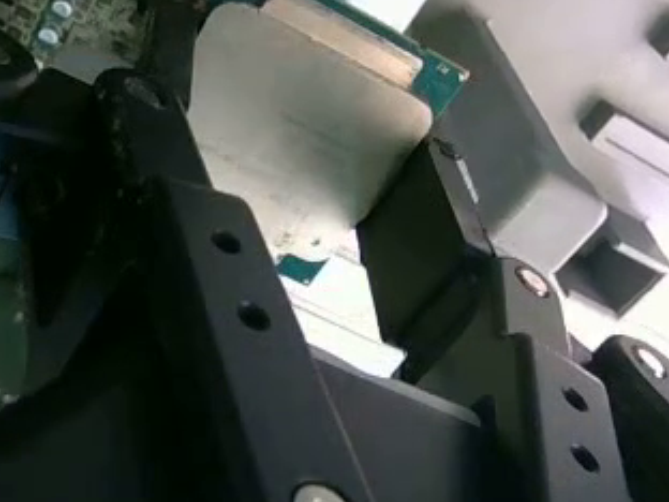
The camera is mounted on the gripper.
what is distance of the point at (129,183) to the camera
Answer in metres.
0.090 metres.
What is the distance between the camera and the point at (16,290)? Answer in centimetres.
34.6 centimetres.
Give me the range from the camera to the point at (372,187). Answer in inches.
5.9 inches.
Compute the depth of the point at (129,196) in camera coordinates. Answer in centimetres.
8.9 centimetres.
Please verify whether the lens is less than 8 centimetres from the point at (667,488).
No.
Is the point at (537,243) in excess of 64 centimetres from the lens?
No.
